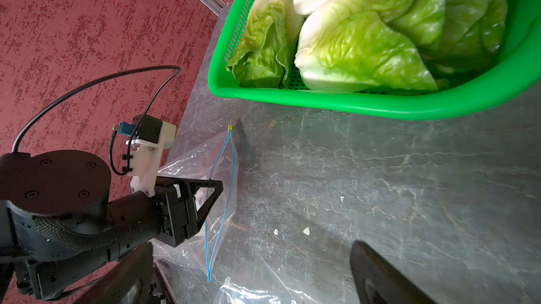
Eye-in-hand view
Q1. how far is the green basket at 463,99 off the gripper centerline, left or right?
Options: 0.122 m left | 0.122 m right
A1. 0.122 m right

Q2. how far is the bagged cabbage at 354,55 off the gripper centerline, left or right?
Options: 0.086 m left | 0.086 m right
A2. 0.086 m right

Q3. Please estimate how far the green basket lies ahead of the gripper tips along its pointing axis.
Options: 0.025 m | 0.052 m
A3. 0.052 m

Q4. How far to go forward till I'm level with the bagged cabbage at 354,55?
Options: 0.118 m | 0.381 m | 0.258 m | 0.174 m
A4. 0.118 m

